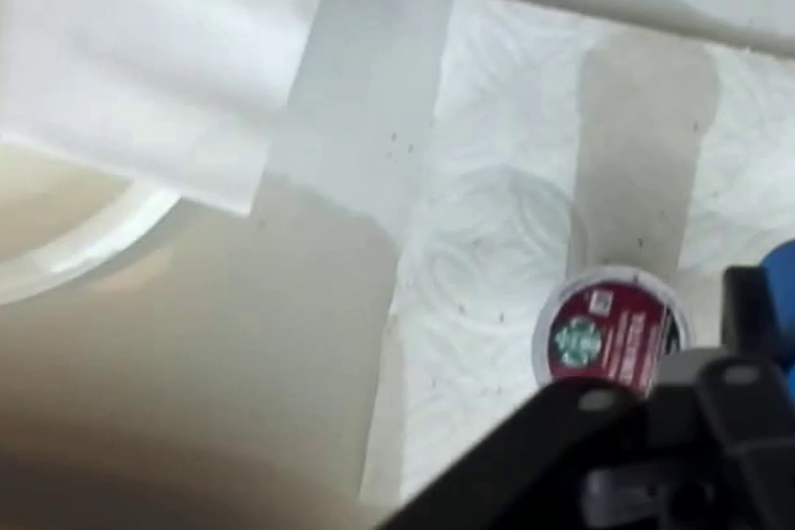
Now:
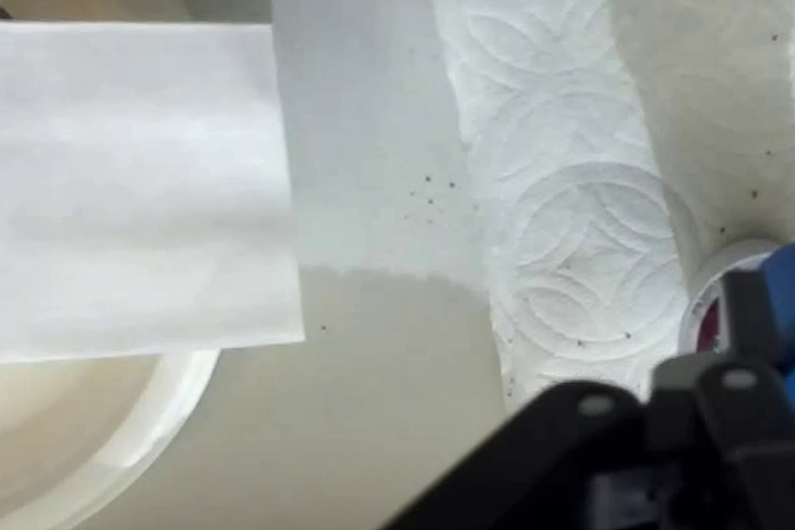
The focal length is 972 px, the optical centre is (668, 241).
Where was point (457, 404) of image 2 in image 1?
[343, 324]
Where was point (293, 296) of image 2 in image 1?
[255, 180]
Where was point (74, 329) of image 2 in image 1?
[74, 133]
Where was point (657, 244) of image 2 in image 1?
[552, 253]
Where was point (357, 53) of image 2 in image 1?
[379, 22]
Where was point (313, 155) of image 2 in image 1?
[312, 85]
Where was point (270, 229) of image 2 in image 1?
[260, 118]
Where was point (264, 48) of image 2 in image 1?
out of view
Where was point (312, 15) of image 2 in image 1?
out of view
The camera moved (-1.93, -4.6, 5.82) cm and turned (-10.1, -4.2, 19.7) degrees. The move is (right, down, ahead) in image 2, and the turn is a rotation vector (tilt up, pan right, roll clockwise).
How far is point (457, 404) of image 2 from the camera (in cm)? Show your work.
Same point in image 1: (343, 324)
Lens distortion: small
Corrected for the turn = (343, 324) rotated by (10.1, 4.2, -19.7) degrees = (438, 246)
Parallax in y = 246 - 404 = -158 px
Pixels from centre = 246 - 241 = 5 px
Depth = (focal length * move down - pixels from centre * move ahead) / parallax = (972 * (-4.6) - 5 * 5.82) / (-158) = (-4471.2 - 29.1) / (-158) = -4500.3 / (-158) = 28.5 cm
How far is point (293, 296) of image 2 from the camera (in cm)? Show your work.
Same point in image 1: (255, 180)
Lens distortion: small
Corrected for the turn = (255, 180) rotated by (10.1, 4.2, -19.7) degrees = (305, 143)
Parallax in y = 143 - 296 = -153 px
Pixels from centre = 143 - 241 = -98 px
Depth = (focal length * move down - pixels from centre * move ahead) / parallax = (972 * (-4.6) - (-98) * 5.82) / (-153) = (-4471.2 - (-570.36)) / (-153) = -3900.84 / (-153) = 25.5 cm
